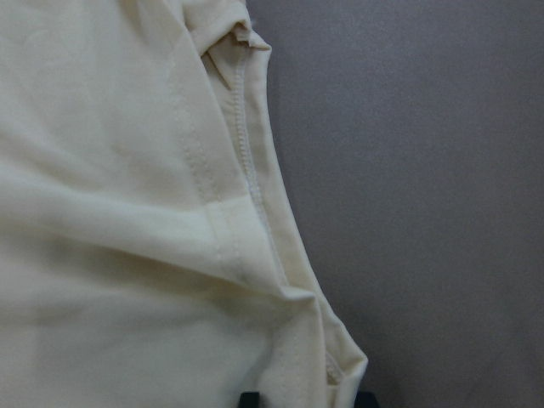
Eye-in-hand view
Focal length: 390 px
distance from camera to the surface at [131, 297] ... 6 inches
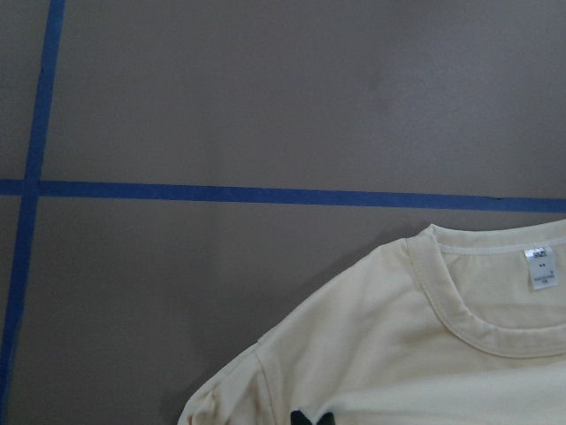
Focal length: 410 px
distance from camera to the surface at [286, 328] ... 10 inches
